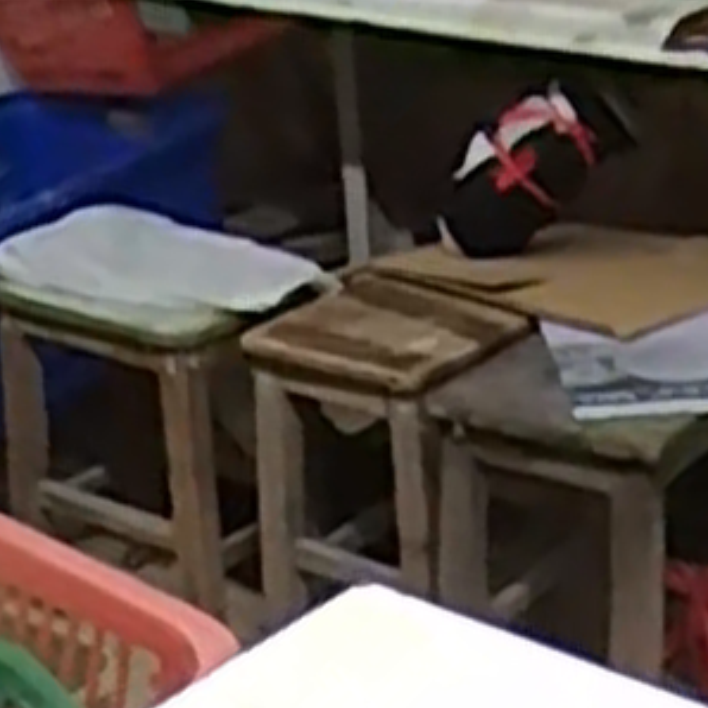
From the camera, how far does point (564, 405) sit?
158.9cm

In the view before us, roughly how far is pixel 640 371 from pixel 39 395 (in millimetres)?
766

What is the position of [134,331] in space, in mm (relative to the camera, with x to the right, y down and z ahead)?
(-236, -24, 1910)

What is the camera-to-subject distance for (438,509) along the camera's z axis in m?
1.704

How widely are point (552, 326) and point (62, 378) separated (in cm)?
63.9

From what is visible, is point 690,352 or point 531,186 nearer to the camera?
point 690,352

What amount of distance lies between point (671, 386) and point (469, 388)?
190mm

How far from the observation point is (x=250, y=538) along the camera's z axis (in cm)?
195.6

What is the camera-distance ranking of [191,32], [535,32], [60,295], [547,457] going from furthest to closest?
1. [191,32]
2. [60,295]
3. [535,32]
4. [547,457]

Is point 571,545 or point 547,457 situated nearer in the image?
point 547,457

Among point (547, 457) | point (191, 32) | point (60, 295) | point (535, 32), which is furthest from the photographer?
point (191, 32)

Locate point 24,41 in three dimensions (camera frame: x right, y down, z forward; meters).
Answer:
(-0.462, -0.438, 2.518)

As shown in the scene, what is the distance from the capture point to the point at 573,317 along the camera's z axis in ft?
5.852

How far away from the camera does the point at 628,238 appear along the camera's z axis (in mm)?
1910

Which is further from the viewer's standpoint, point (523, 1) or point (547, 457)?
point (523, 1)

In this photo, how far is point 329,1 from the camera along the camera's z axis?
6.312 feet

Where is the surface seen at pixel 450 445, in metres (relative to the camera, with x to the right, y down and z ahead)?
(0.088, 0.085, 1.651)

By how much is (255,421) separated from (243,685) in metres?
1.246

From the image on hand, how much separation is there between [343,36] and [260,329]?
56.7 cm

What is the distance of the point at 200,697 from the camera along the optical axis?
24.03 inches

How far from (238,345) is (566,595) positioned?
42.3cm

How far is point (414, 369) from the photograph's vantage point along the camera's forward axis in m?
1.726

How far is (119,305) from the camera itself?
1.919 m
